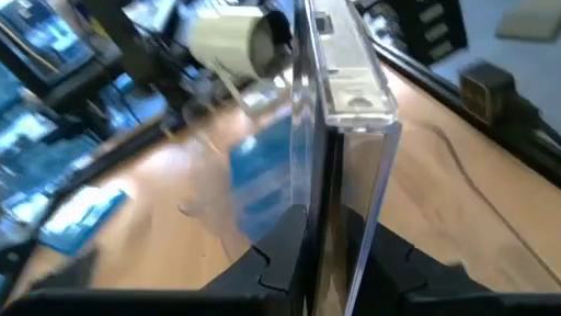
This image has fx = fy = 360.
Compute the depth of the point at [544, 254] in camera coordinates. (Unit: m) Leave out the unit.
0.249
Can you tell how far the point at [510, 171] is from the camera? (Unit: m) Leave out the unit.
0.310
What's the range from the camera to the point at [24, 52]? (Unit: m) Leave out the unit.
1.036
